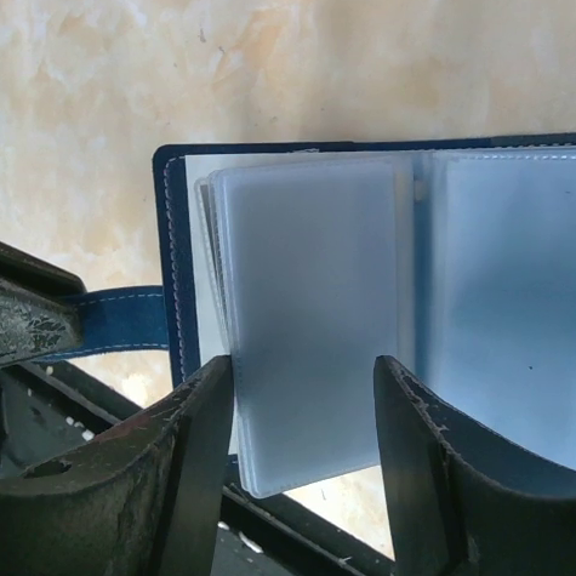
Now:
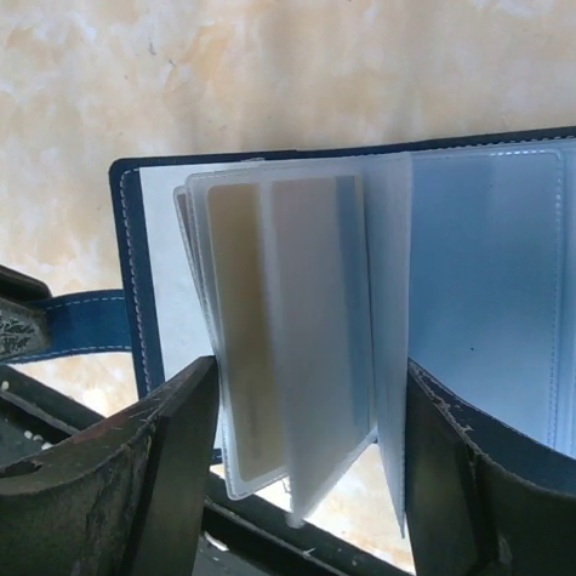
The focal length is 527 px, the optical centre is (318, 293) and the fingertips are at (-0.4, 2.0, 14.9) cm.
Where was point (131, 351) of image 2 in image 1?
[168, 349]
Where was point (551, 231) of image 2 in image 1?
out of view
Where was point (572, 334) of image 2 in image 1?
out of view
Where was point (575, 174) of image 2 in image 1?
out of view
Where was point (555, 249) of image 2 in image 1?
out of view
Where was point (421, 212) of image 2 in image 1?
[486, 215]
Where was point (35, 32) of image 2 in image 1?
[87, 18]
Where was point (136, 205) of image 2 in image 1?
[180, 195]
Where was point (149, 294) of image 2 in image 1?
[190, 290]
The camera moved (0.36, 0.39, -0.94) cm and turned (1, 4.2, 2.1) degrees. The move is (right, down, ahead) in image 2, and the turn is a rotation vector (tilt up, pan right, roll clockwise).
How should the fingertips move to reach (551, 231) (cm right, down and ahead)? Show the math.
In image 1: out of view, so can't triangulate
Depth by eye ≈ 13.6 cm
Right of the camera = (x - centre x) · depth / focal length = (551 - 318) · 13.6 / 527 = 6.0 cm
Down from the camera = (y - centre y) · depth / focal length = (231 - 293) · 13.6 / 527 = -1.6 cm
From the fingertips = (right, down, depth) - fingertips = (6.0, -1.6, 13.6) - (-0.4, 2.0, 14.9) = (6.4, -3.6, -1.3) cm
Is that point where the fingertips would close? no
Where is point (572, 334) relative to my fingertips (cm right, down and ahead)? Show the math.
In image 1: out of view, so can't triangulate
Depth by eye ≈ 13.9 cm
Right of the camera = (x - centre x) · depth / focal length = (572 - 318) · 13.9 / 527 = 6.7 cm
Down from the camera = (y - centre y) · depth / focal length = (334 - 293) · 13.9 / 527 = 1.1 cm
From the fingertips = (right, down, depth) - fingertips = (6.7, 1.1, 13.9) - (-0.4, 2.0, 14.9) = (7.1, -0.9, -1.0) cm
Is that point where the fingertips would close? no
